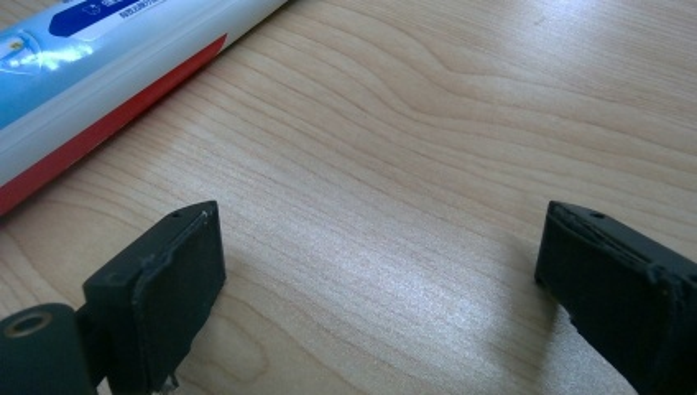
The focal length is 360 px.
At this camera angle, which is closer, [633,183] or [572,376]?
[572,376]

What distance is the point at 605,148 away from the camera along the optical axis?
4.72 inches

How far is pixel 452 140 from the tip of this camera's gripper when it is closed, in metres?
0.04

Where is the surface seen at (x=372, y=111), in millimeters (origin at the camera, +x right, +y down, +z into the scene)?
(9, -31, 128)

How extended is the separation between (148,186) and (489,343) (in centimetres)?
11.1

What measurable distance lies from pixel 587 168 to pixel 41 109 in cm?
16.4

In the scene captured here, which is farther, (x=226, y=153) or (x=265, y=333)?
(x=226, y=153)

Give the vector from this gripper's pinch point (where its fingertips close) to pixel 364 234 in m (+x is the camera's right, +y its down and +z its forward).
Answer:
(-0.004, 0.005, -0.006)

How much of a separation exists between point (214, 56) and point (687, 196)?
6.64 inches

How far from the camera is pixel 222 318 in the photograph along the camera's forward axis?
96 millimetres

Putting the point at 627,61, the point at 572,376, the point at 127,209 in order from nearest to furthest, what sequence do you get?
the point at 572,376
the point at 127,209
the point at 627,61

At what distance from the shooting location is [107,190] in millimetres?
114

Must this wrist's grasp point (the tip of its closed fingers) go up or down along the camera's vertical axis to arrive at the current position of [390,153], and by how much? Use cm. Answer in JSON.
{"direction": "up", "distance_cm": 2.1}

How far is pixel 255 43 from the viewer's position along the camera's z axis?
145 millimetres

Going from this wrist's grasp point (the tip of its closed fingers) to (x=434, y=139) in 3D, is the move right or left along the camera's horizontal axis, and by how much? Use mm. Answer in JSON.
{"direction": "right", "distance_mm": 21}

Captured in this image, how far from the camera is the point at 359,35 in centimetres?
14.7

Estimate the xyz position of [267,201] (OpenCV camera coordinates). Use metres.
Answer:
(-0.025, 0.001, 0.112)

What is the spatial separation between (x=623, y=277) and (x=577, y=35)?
0.409 feet

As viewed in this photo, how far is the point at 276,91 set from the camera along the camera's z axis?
5.23 inches

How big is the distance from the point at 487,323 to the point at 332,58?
108mm

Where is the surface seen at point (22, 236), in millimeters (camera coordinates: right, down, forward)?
(-98, 12, 107)

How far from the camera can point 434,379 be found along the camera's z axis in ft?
0.29

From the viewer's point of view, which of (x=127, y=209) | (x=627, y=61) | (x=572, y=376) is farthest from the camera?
(x=627, y=61)

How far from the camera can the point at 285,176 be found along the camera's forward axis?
0.12 m

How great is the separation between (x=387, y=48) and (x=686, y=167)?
111mm

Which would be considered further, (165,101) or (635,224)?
(165,101)

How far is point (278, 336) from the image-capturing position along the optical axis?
0.308 feet
